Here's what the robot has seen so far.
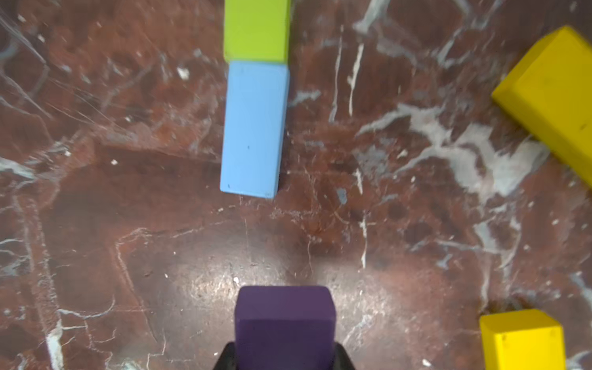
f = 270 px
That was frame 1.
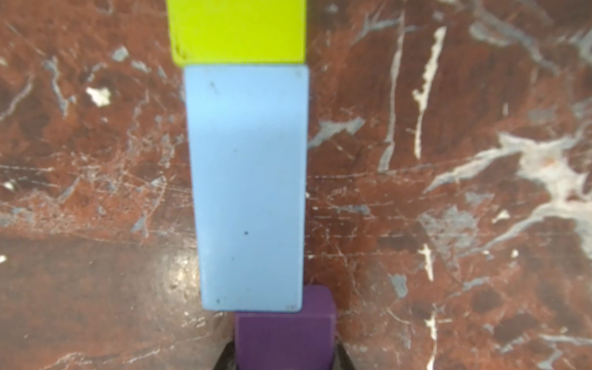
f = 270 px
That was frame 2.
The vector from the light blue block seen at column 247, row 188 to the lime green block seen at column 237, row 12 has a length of 3.6 cm.
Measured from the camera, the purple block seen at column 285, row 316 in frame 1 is 7.5 cm away.
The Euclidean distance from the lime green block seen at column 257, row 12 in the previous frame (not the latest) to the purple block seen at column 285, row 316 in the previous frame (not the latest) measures 12.3 cm.
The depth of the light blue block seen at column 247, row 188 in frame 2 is 6.6 cm.
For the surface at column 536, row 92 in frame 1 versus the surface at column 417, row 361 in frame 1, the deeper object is the surface at column 417, row 361 in frame 1.
